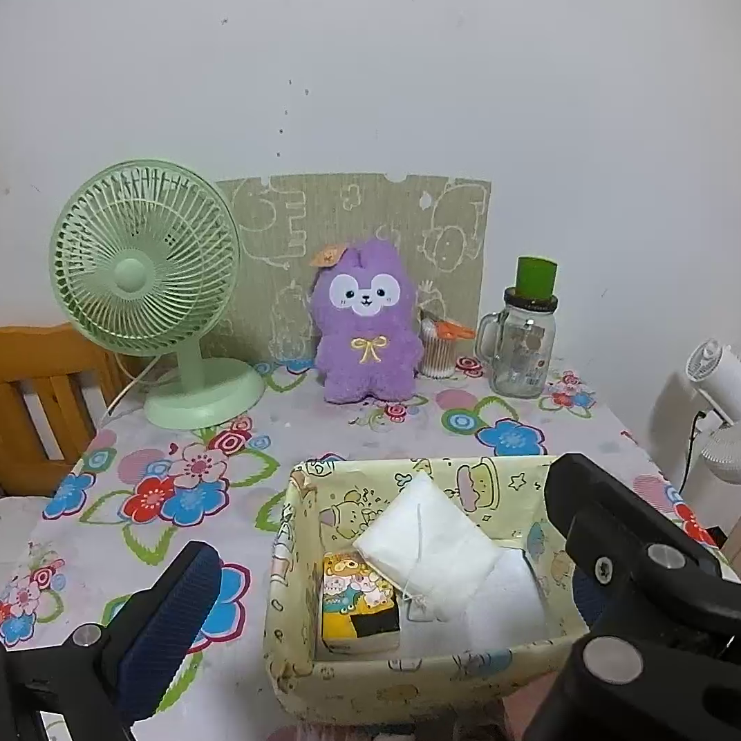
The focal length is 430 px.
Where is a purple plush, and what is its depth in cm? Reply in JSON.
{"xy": [368, 351], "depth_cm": 51.6}
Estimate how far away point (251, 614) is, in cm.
28.5
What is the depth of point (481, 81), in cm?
44.5
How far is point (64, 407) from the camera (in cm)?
59.5
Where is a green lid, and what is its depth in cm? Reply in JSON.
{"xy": [533, 270], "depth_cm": 48.6}
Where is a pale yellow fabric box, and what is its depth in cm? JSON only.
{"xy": [334, 501], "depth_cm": 29.9}
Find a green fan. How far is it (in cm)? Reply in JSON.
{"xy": [146, 248], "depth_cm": 32.5}
